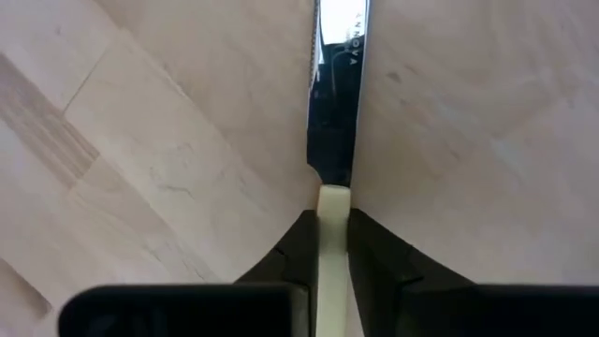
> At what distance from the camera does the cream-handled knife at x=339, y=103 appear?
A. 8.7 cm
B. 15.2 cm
A. 8.7 cm
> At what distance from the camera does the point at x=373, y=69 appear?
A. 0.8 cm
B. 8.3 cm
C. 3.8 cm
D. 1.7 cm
B. 8.3 cm
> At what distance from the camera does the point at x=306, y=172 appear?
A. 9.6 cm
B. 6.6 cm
A. 9.6 cm
